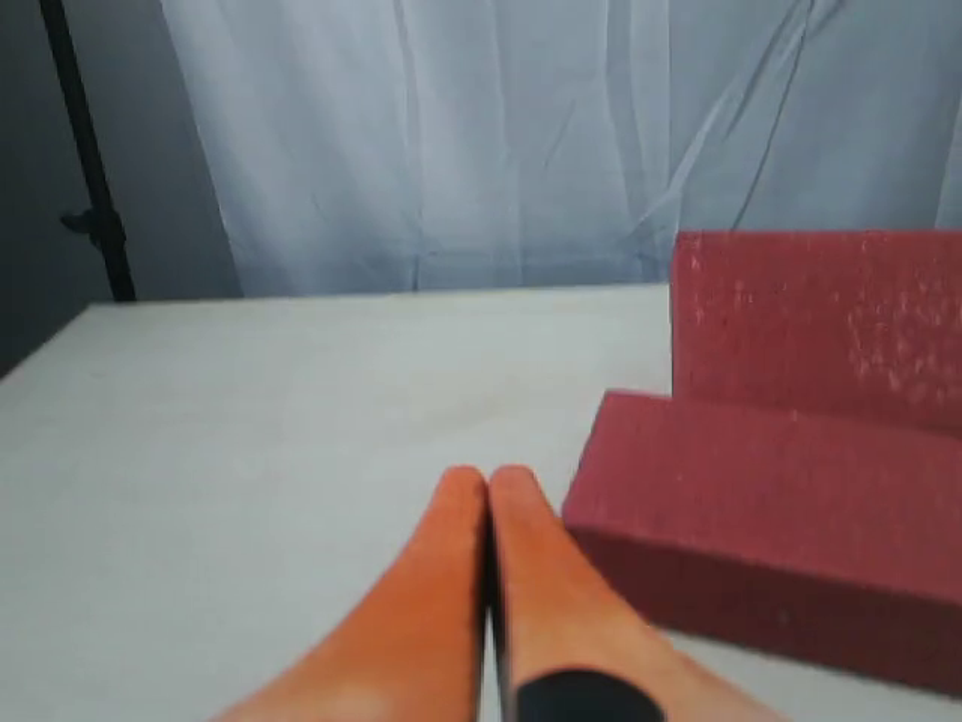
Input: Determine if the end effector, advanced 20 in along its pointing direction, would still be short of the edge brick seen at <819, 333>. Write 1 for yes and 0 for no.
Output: 0
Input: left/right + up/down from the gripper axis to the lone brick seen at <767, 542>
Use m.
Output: Right by 0.123 m; down by 0.129 m
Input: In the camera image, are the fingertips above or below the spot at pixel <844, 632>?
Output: Above
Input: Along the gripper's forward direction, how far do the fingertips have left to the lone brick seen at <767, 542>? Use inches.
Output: 6.7 in
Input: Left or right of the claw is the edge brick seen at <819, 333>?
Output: Right
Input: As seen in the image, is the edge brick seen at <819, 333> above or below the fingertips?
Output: Above
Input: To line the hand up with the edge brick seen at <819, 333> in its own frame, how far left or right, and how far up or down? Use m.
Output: Right by 0.200 m; down by 0.086 m
